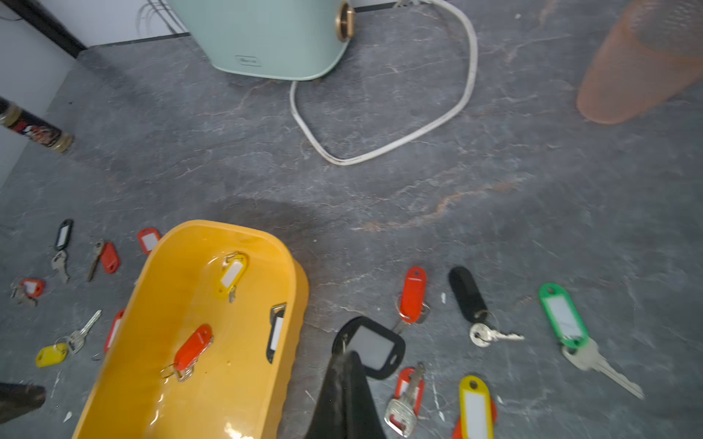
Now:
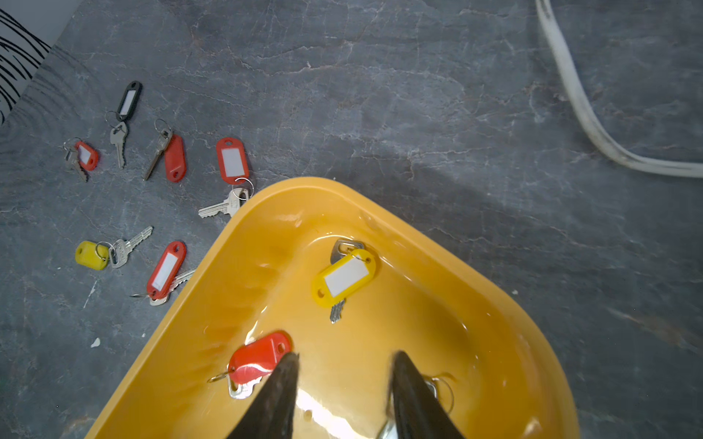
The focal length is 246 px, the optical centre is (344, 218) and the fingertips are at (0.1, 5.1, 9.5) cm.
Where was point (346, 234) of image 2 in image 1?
[227, 251]
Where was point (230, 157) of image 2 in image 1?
[148, 240]
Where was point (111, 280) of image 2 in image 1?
[72, 363]
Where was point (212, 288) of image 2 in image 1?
[146, 310]
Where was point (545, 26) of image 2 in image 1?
[294, 117]
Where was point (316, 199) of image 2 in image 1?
[201, 233]
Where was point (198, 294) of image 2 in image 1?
[135, 315]
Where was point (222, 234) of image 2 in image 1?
[143, 269]
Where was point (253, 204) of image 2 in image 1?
[160, 244]
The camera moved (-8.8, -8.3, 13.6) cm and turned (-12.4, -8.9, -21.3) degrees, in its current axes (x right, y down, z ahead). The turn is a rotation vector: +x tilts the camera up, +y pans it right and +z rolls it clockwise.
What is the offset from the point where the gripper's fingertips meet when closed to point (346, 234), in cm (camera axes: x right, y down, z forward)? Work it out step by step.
In image 1: (227, 251)
Lens distortion: small
Without the rotation = (227, 251) rotated by (12.4, 8.9, 21.3) degrees = (275, 162)
Shift in y = 162 - 234 = -72 px
Pixels from centre = 162 - 218 = -56 px
Depth = (focal length × move down - pixels from centre × move ahead) / shift = (246 × (-8.3) - (-56) × 13.6) / (-72) = (-2041.8 - (-761.6)) / (-72) = -1280.2 / (-72) = 17.8 cm
Right of the camera = (x - centre x) × depth / focal length = (346 - 344) × 17.8 / 246 = 0.1 cm
Down from the camera = (y - centre y) × depth / focal length = (234 - 218) × 17.8 / 246 = 1.2 cm
Offset = (right, down, depth) - fingertips = (0.1, 1.2, 17.8) - (0.1, 5.1, 9.5) = (0.0, -3.9, 8.3) cm
Between the fingers? no
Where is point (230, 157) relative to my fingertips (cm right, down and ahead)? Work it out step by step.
In image 1: (148, 240)
Lens distortion: small, but non-square pixels can throw off triangulation
Estimated depth ≈ 21.2 cm
Right of the camera ≈ -9.8 cm
Down from the camera ≈ -4.8 cm
Offset = (right, down, depth) - fingertips = (-9.8, -4.8, 21.2) - (0.1, 5.1, 9.5) = (-9.9, -9.9, 11.7) cm
Between the fingers? no
